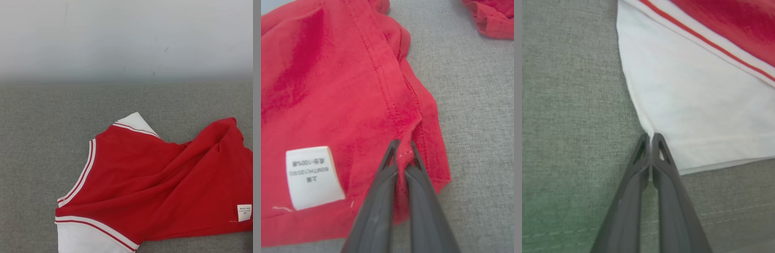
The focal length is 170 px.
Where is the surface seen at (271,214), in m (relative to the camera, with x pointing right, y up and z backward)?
(-0.062, -0.047, -0.098)

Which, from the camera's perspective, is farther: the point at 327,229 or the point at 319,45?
the point at 319,45

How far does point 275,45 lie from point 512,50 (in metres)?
0.180

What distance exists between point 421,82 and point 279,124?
0.333 ft

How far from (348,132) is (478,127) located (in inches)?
3.10

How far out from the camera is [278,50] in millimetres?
132

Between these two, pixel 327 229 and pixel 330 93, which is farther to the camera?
pixel 330 93

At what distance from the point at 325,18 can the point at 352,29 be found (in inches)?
1.04

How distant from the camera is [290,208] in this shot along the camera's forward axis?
0.098 metres

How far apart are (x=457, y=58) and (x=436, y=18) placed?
2.59 inches

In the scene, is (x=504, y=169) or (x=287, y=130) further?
(x=287, y=130)

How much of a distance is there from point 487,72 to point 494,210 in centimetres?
9.3

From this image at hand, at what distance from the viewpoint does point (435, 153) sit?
0.312 ft

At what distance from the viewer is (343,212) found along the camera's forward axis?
0.091 meters

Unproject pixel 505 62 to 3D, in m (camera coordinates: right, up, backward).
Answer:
(0.089, 0.048, -0.121)

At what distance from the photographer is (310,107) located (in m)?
0.124

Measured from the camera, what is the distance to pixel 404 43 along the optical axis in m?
0.141

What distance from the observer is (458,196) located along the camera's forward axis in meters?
0.085

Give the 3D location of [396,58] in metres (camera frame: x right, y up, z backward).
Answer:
(0.007, 0.051, -0.129)

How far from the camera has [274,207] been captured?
100 millimetres

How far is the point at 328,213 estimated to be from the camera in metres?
0.092
